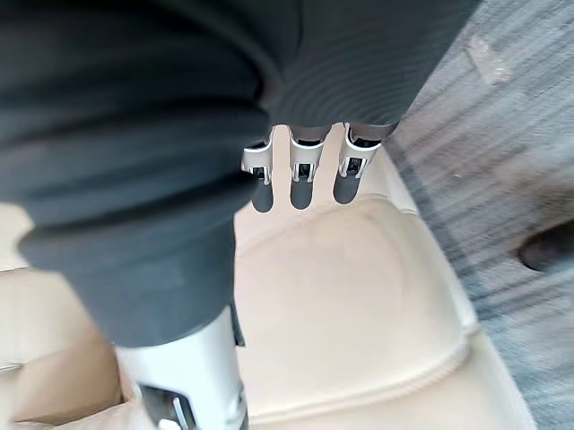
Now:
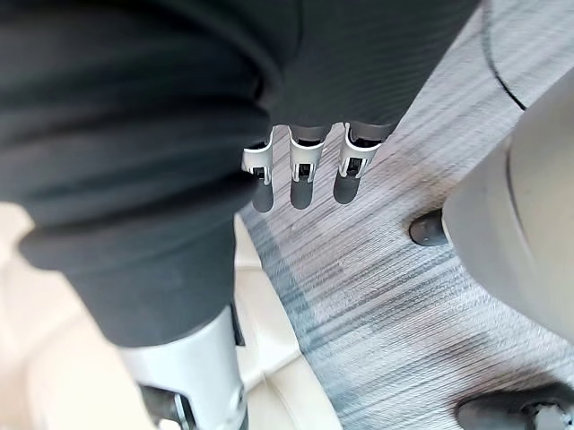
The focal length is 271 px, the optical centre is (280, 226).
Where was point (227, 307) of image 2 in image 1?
on the gripper
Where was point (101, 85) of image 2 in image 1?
on the gripper
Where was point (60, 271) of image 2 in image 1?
on the gripper
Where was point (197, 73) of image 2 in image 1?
on the gripper
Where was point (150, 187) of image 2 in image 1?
on the gripper
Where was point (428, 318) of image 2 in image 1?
out of view
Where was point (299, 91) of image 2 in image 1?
on the gripper
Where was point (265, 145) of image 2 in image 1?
on the gripper
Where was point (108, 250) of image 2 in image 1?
on the gripper
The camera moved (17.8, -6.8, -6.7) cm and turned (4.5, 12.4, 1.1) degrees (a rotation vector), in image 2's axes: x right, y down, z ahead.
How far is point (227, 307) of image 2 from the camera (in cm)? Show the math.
In image 1: it moves with the camera, so can't triangulate
Estimated depth ≈ 7.7 cm
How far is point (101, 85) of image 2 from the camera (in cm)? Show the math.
In image 1: it moves with the camera, so can't triangulate
Estimated depth ≈ 4.1 cm
